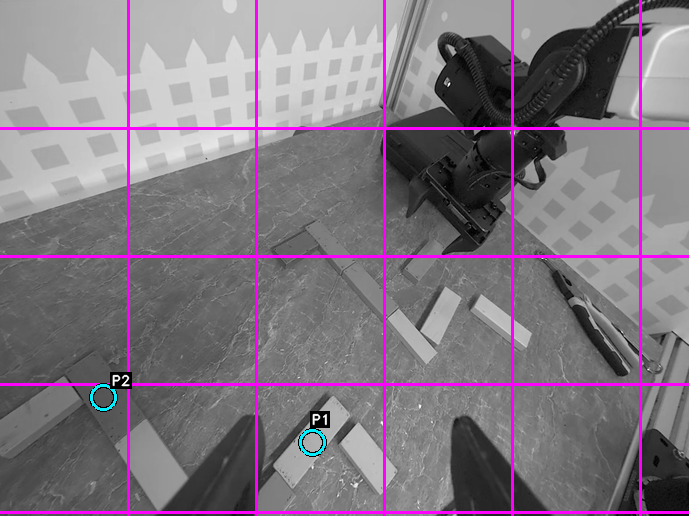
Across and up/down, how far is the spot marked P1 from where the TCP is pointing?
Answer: 4.4 centimetres left, 22.1 centimetres down
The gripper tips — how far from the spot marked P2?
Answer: 33.2 centimetres
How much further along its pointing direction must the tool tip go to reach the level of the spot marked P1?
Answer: 14.7 centimetres
